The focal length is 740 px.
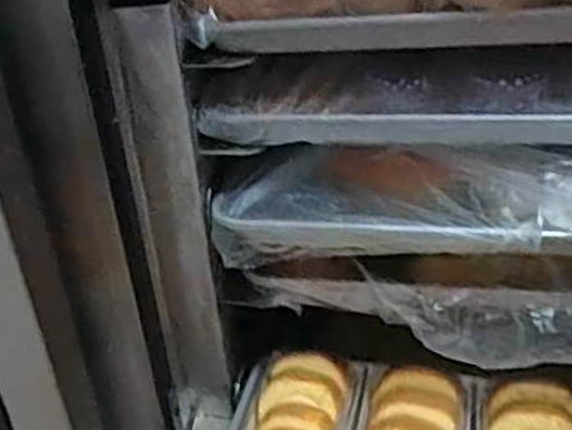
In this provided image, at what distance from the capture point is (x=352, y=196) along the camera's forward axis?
55.7 centimetres

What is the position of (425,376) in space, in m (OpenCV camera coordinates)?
(0.111, 0.132, 0.640)

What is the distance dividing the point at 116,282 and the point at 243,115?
169 mm

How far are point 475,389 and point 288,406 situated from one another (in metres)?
0.155

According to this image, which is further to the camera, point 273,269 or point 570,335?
point 273,269

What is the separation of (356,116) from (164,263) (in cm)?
19.5

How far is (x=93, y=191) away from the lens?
514mm

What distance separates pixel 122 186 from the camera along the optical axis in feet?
1.726

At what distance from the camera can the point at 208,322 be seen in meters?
0.633

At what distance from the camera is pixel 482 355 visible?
22.66 inches

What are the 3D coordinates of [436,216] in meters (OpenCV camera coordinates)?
(0.099, 0.001, 0.526)

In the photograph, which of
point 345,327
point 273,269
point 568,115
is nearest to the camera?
point 568,115

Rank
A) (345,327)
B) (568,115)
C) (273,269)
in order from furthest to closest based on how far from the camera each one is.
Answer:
(345,327) → (273,269) → (568,115)

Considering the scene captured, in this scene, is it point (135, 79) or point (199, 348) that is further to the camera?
point (199, 348)

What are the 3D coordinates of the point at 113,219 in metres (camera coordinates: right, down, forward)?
(-0.126, 0.003, 0.532)

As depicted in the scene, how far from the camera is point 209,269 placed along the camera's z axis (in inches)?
23.91

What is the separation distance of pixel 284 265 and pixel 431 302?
0.111 m

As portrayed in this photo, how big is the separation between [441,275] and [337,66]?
0.179 m

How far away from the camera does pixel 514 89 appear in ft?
1.670

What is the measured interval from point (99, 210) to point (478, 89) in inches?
10.66

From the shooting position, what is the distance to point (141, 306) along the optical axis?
0.592 meters

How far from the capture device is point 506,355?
0.571 metres
